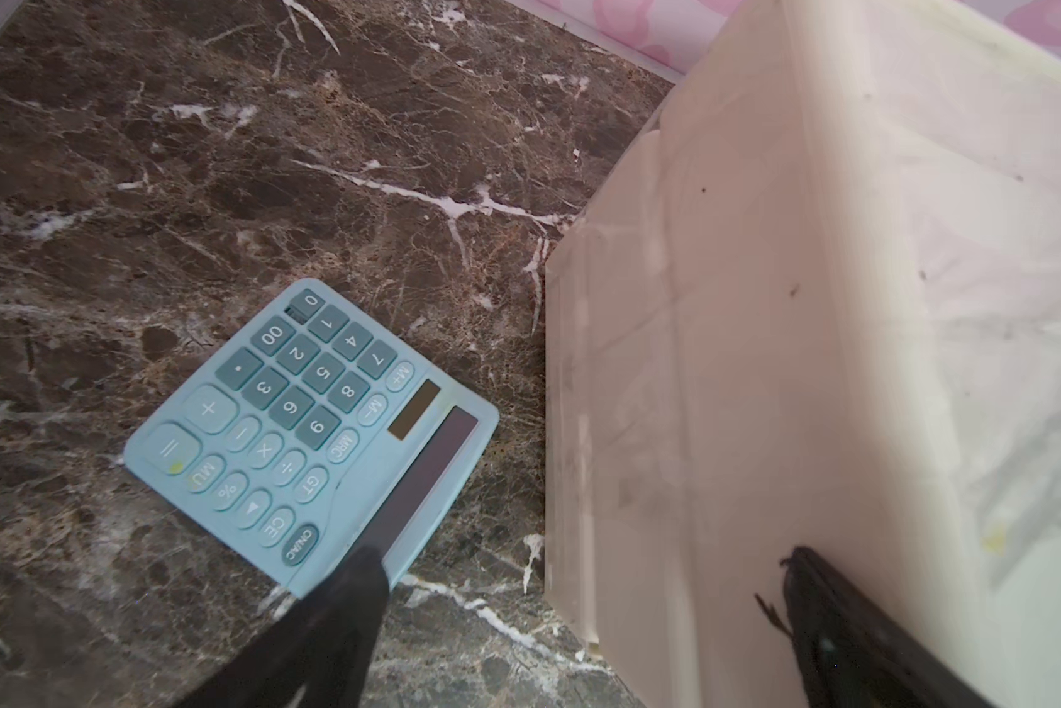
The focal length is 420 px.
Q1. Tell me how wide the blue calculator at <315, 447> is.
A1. 13.5 centimeters.

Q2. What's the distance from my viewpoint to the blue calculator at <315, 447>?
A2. 21.0 centimeters.

